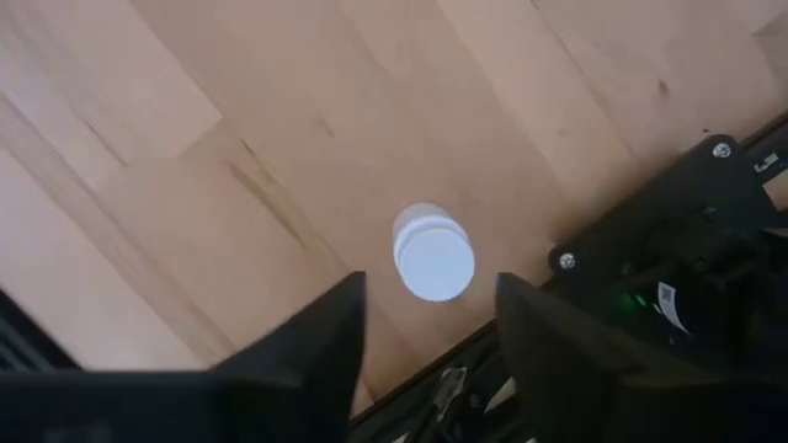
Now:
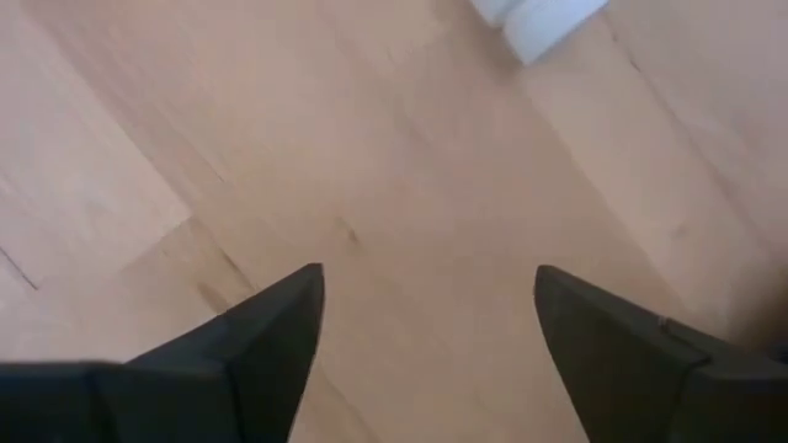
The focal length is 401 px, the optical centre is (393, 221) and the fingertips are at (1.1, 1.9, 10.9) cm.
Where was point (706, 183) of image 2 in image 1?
[583, 95]
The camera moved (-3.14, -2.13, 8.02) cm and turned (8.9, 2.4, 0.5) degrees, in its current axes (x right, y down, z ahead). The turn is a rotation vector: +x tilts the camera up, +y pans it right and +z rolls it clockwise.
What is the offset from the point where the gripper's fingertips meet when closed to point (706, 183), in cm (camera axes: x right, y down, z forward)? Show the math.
In image 1: (583, 95)
Lens distortion: small
Corrected for the turn = (583, 95) rotated by (-8.9, -2.4, -0.5) degrees = (556, 161)
Shift in x = 556 − 706 = -150 px
Pixels from centre = 556 − 393 = 163 px
Depth = (focal length × move right − pixels from centre × move ahead) ÷ shift = (401 × (-3.14) − 163 × 8.02) ÷ (-150) = (-1259.14 − 1307.26) ÷ (-150) = -2566.4 ÷ (-150) = 17.1 cm
Right of the camera ≈ 13.5 cm
Down from the camera ≈ -1.6 cm
From the fingertips = (right, down, depth) − fingertips = (13.5, -1.6, 17.1) − (1.1, 1.9, 10.9) = (12.4, -3.5, 6.2) cm
Would the fingertips close on that exact spot? no
